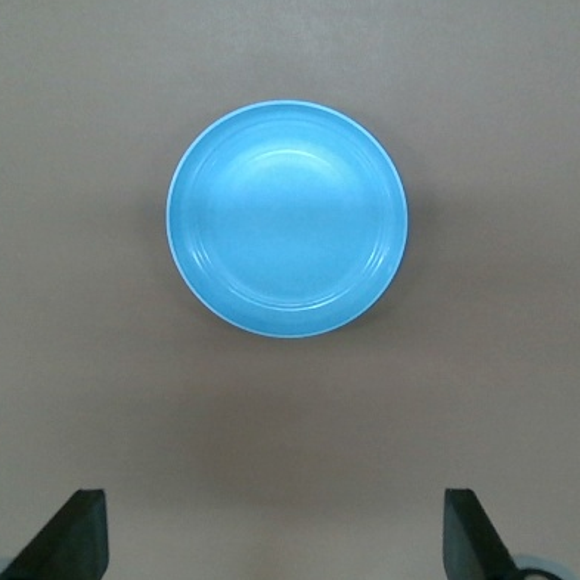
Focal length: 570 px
Does the blue plate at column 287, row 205 lie closer than 240 millimetres to the tips of the claw?
=> no
